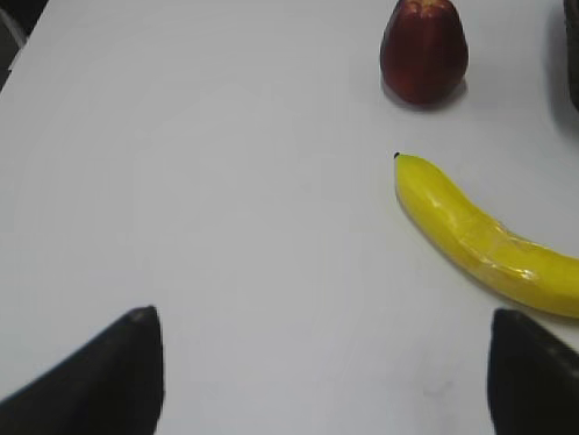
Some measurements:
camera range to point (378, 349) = 14 inches
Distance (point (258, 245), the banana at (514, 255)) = 7 inches
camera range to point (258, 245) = 17 inches
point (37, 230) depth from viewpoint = 17 inches
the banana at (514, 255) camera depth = 14 inches
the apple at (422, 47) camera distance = 18 inches
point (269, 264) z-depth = 16 inches
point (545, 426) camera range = 4 inches
